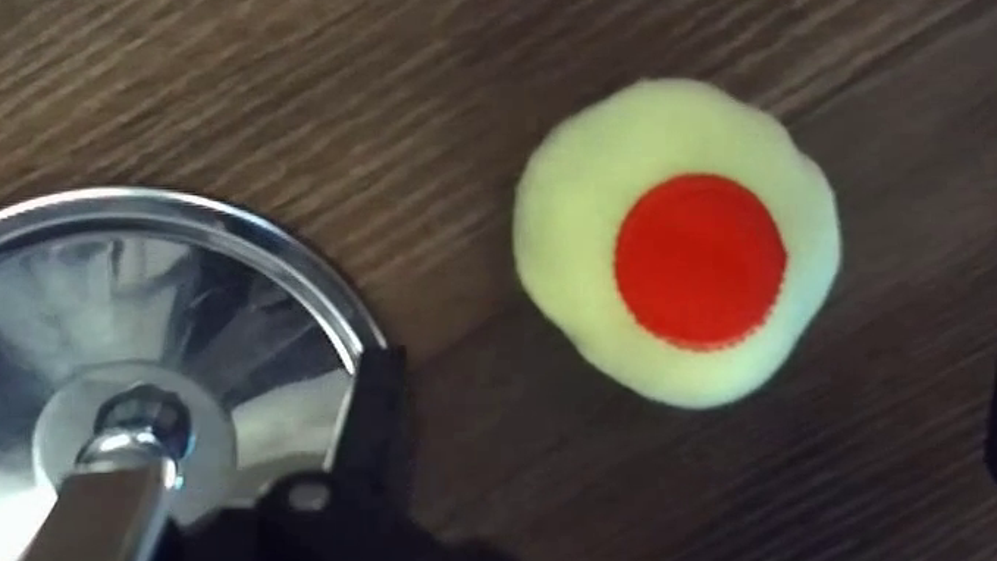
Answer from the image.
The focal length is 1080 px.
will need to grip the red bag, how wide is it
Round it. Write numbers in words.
No red bag in view

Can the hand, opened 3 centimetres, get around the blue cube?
No blue cube visible

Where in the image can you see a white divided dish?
Not in view

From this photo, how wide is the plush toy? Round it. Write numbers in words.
Six centimetres

